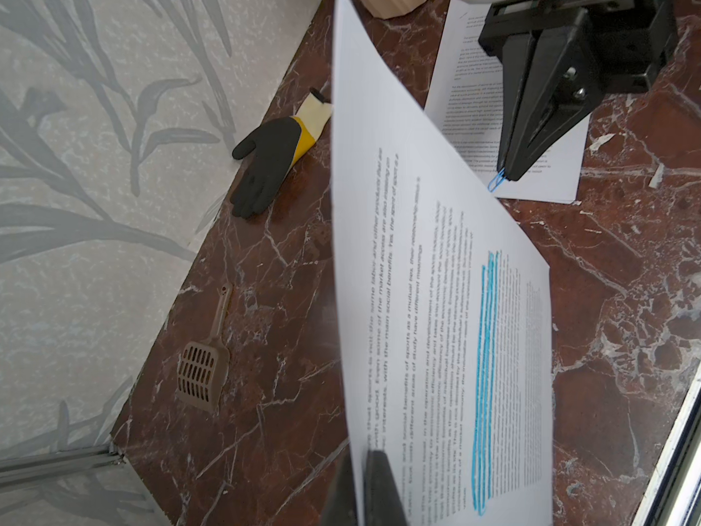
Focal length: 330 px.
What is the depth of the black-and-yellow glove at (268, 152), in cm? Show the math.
True size ≈ 23.9 cm
Edges: (232, 203), (315, 90)
Size in the image = sqrt((315 - 232)^2 + (203 - 90)^2) = 140 px
Depth = focal length * true size / size in the image = 330 * 23.9 / 140 = 56.3 cm
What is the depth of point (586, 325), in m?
0.350
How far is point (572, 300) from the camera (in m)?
0.360
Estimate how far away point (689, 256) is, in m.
0.327
